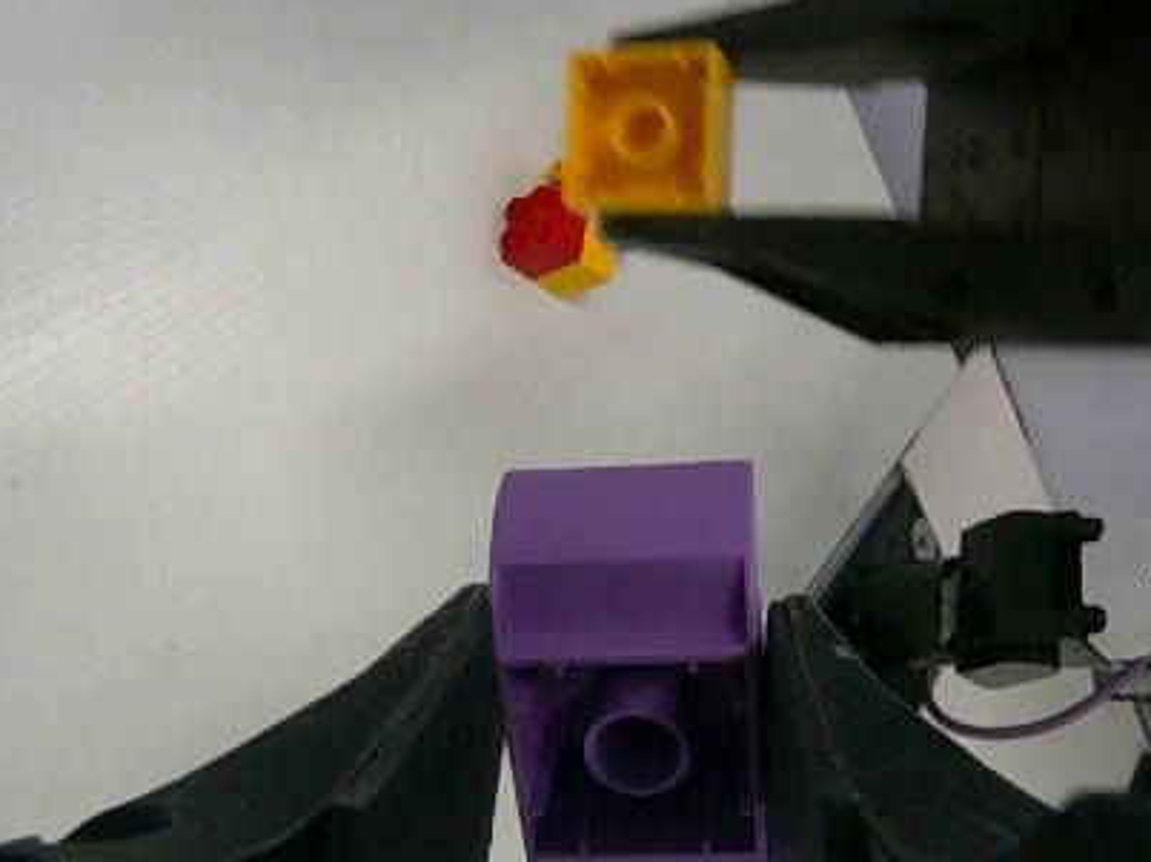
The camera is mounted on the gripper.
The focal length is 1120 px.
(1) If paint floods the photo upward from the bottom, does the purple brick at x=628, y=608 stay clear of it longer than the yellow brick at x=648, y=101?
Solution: No.
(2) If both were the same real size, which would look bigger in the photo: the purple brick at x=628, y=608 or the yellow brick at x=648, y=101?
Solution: The purple brick.
